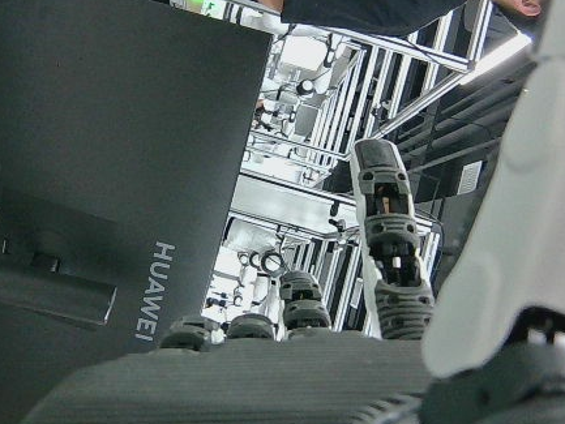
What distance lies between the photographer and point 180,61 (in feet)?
1.782

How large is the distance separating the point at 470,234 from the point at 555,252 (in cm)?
1.3

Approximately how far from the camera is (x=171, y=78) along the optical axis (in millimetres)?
547

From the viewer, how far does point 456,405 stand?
0.075m

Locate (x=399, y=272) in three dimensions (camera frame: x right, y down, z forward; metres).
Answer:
(0.036, 0.018, 0.188)

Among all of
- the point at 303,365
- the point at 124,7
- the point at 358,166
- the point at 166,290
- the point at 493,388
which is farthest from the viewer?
the point at 166,290

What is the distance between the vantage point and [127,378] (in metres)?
0.090

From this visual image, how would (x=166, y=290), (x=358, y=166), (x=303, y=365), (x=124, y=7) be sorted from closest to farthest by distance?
1. (x=303, y=365)
2. (x=358, y=166)
3. (x=124, y=7)
4. (x=166, y=290)

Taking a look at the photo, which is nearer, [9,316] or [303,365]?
[303,365]

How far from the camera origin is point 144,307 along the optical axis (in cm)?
60.0

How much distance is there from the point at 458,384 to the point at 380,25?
1366mm

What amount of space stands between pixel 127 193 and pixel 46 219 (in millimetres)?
89

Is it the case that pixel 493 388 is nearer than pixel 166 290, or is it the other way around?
pixel 493 388

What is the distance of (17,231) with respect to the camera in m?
0.597

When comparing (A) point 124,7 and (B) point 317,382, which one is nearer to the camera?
(B) point 317,382

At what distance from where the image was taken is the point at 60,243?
0.594m

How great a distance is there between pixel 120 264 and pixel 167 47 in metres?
0.214

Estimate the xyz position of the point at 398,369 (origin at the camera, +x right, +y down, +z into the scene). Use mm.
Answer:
(18, 24, 94)

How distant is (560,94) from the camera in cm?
7.7

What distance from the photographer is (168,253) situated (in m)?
0.586

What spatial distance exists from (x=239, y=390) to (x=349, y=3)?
1.310 meters

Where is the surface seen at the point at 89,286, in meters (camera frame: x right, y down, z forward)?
(-0.173, 0.066, 0.540)
